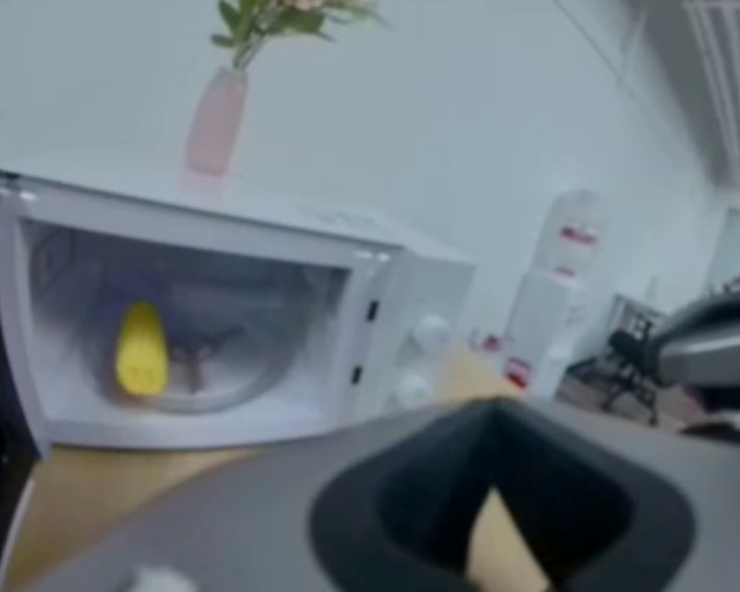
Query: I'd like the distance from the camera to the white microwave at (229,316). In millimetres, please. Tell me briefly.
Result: The white microwave at (229,316) lies at roughly 508 millimetres from the camera.
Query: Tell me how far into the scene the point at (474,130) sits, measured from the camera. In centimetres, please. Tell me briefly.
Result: The distance from the camera to the point at (474,130) is 105.9 centimetres.
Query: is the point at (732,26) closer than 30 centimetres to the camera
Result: nope
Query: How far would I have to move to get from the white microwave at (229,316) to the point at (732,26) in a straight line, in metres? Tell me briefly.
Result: Straight-line distance, the white microwave at (229,316) to the point at (732,26): 3.236 metres.
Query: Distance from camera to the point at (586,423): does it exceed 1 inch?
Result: yep
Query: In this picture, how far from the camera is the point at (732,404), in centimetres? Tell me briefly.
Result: The distance between the lens and the point at (732,404) is 11.9 centimetres.
